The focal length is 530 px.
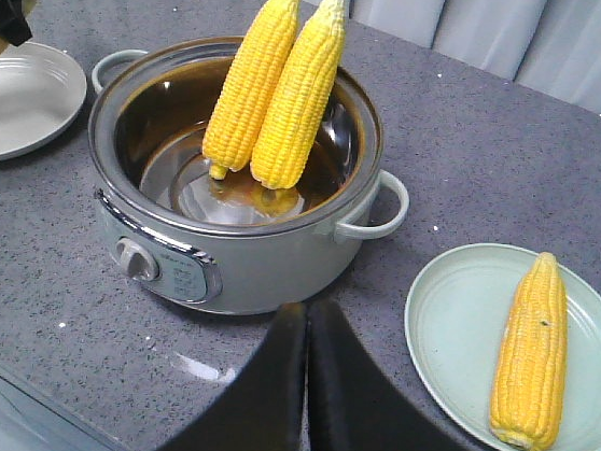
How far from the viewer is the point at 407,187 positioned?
0.592 m

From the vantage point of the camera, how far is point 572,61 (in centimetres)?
68.4

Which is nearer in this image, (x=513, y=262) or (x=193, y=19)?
(x=513, y=262)

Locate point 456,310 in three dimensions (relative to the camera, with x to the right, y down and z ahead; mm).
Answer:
(142, 78, 491)

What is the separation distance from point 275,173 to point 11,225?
260mm

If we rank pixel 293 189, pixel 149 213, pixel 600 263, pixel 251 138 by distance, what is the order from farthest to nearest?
pixel 600 263 → pixel 293 189 → pixel 251 138 → pixel 149 213

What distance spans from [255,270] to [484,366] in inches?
8.60

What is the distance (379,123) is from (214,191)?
6.56 inches

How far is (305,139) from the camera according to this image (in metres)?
0.466

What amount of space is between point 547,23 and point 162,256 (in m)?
0.570

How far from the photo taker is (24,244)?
50.6cm

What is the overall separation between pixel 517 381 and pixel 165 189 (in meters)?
0.336

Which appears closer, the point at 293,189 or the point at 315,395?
the point at 315,395

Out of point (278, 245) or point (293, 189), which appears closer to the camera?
point (278, 245)

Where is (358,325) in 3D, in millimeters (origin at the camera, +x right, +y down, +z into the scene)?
(52, 90, 481)

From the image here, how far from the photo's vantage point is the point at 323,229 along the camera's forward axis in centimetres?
39.3

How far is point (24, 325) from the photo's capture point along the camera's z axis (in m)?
0.458

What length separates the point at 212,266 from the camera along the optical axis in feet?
1.270

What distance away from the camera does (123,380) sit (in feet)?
1.430

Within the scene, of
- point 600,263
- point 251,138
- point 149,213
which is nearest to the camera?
point 149,213

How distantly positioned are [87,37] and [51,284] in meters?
0.379

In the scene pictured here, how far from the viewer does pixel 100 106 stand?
43.1cm

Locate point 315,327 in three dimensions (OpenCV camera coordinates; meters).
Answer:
(0.003, 0.020, 0.103)
